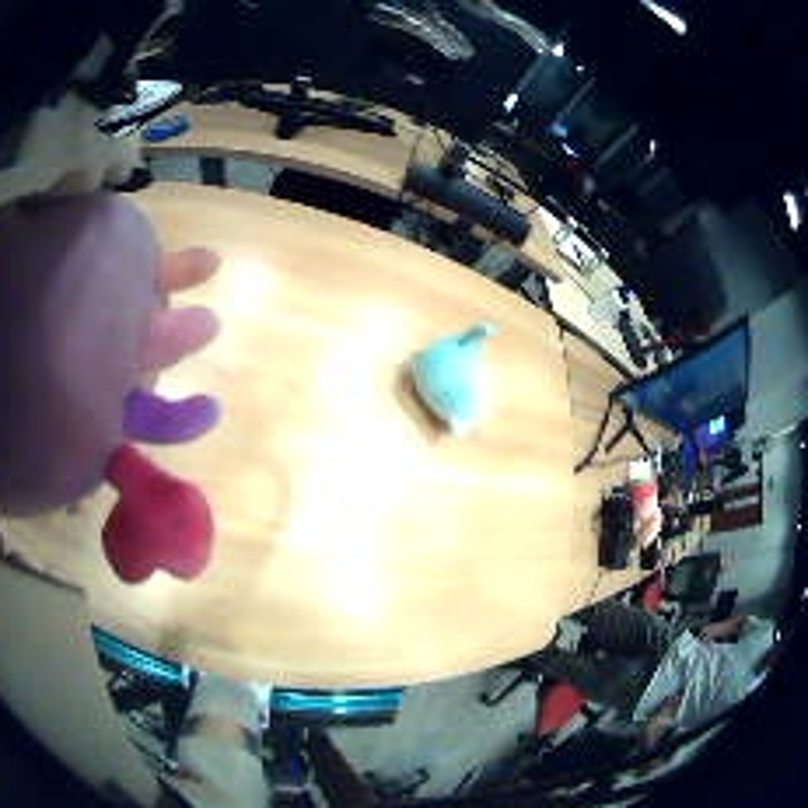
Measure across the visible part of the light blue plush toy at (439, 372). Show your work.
True size ≈ 8.8 cm
Opposite edges: (412, 369), (482, 379)
Size in the image = √((482 − 412)² + (379 − 369)²) = 71 px
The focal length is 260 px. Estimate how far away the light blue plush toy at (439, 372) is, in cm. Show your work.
Depth = focal length × true size / size in the image = 260 × 8.8 / 71 = 32.2 cm
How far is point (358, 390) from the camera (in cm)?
35.7
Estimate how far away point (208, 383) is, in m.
0.300
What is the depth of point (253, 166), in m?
1.495
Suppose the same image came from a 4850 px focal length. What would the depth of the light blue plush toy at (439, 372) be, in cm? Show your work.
Depth = focal length × true size / size in the image = 4850 × 8.8 / 71 = 601.1 cm
